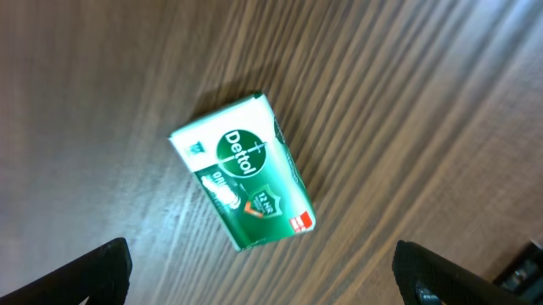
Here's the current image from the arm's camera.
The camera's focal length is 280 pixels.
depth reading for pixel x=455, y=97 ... 15.3 cm
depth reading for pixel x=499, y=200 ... 17.3 cm
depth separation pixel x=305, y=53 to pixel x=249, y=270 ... 6.3 cm
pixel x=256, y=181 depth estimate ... 15.5 cm
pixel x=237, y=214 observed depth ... 16.5 cm
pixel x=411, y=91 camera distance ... 15.4 cm
